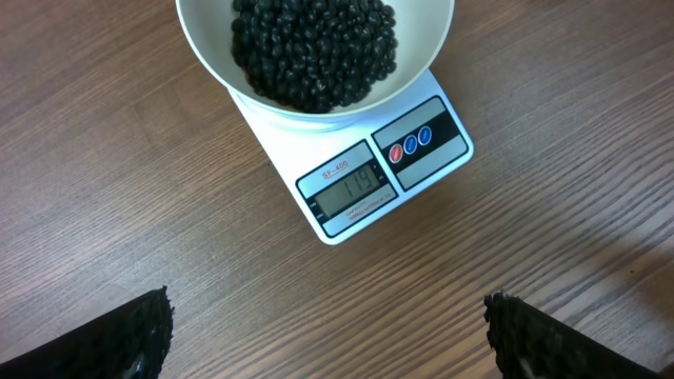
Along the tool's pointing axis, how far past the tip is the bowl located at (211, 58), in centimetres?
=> 15.1 centimetres.
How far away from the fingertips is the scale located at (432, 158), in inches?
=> 8.5 inches.
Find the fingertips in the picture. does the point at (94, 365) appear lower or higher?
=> Lower.
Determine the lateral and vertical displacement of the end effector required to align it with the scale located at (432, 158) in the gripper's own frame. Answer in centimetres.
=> Right by 7.9 centimetres, down by 3.0 centimetres.
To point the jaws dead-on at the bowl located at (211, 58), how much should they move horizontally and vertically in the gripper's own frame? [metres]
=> Left by 0.077 metres, up by 0.053 metres.
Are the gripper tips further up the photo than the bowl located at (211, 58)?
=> No.
